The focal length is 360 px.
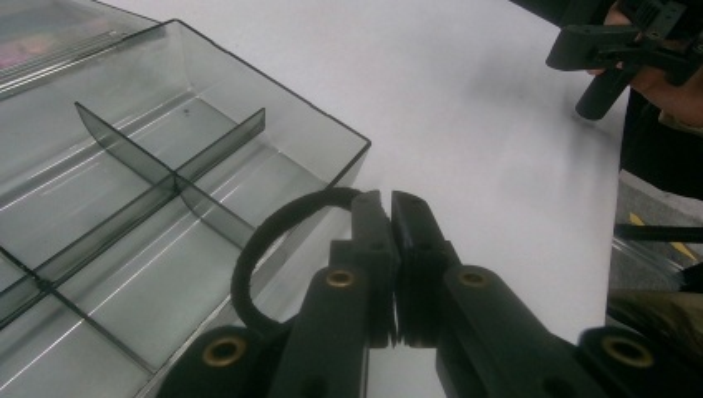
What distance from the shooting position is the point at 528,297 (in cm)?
19.7

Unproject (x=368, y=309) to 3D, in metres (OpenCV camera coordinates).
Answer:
(0.003, 0.020, 0.065)

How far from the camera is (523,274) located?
20.5 centimetres

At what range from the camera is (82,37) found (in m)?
0.219

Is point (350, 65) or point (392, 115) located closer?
point (392, 115)

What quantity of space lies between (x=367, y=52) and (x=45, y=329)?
0.264 meters

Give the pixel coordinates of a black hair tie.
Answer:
(271,237)

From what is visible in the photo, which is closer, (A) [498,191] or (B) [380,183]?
(B) [380,183]

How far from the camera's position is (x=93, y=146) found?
0.579 feet

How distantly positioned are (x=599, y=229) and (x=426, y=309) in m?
0.226

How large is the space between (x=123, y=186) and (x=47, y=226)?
33 millimetres

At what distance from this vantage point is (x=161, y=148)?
0.189 metres

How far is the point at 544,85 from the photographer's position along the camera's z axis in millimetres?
335

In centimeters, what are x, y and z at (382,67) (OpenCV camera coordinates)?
(2.4, -10.5, 28.6)

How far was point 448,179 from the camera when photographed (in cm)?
23.3

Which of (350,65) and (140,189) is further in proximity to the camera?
(350,65)

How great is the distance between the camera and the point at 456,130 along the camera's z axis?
0.264m

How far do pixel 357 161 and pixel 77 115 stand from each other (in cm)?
13.3
